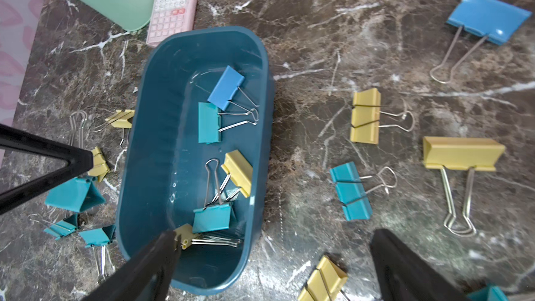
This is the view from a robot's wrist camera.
- Could a small rightward step, from the camera's view, help line the gripper up with the blue clip at 97,237?
= no
- If the yellow binder clip at 471,154 were pushed sideways toward the image's middle, would it go right or left?
= left
- Which object has less sideways clearance from the picture's left border, the blue clip at 97,237 or the yellow binder clip at 471,154?
= the blue clip
- If I tell someone to run a cable straight from the camera to one object, which needs less cable, the blue clip at 97,237 or the yellow binder clip at 471,154?
= the yellow binder clip
